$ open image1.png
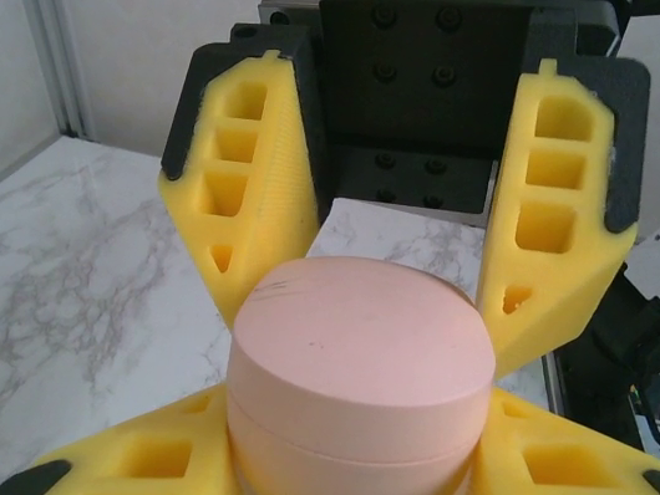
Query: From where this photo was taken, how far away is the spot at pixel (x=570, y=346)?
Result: ~51.3 cm
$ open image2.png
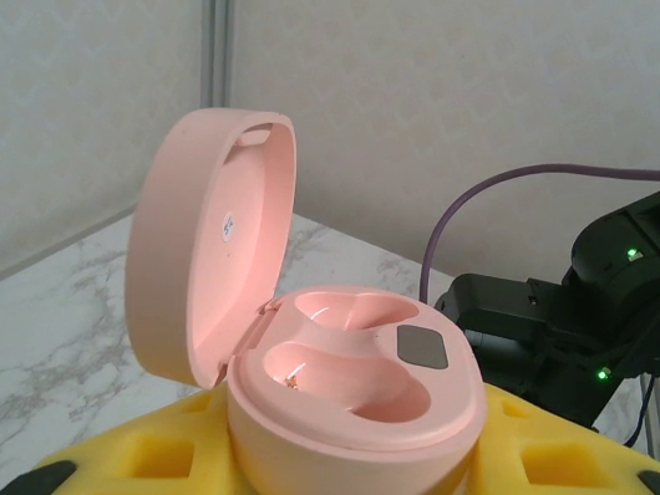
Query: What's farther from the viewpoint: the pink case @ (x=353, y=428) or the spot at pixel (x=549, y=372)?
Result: The spot at pixel (x=549, y=372)
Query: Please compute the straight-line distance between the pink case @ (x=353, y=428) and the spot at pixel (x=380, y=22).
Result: ~69.0 cm
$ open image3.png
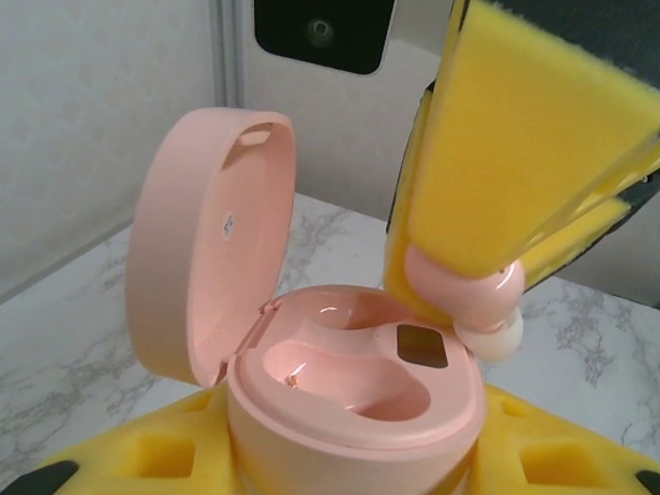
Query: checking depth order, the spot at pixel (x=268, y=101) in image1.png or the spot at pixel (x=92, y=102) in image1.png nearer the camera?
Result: The spot at pixel (x=268, y=101) in image1.png
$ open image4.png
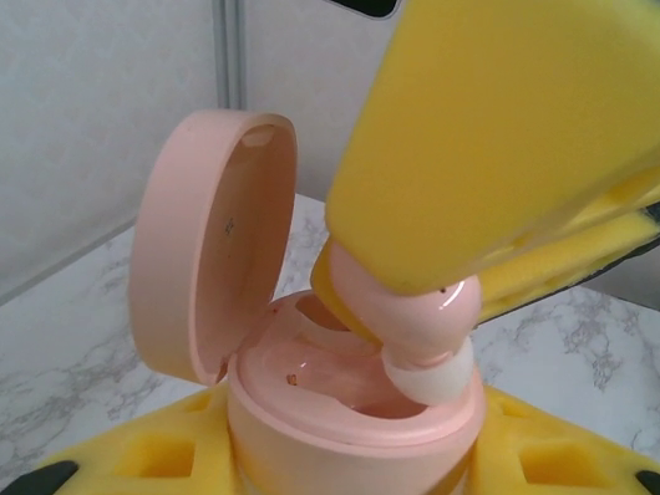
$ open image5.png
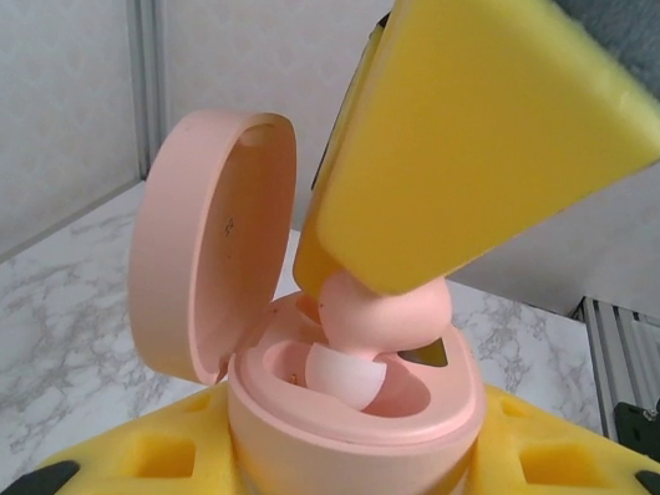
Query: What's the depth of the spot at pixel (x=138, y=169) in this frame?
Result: ~84.6 cm
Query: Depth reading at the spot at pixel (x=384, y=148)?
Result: ~5.6 cm
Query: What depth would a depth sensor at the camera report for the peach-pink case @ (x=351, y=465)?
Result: ~5.6 cm
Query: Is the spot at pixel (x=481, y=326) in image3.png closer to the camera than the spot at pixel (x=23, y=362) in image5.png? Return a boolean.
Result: True
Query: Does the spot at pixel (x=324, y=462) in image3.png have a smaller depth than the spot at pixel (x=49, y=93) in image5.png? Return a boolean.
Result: True
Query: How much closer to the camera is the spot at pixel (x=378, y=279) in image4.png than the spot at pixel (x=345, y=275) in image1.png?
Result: 3.3 cm
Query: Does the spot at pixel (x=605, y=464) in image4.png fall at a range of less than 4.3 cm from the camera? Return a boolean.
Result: False
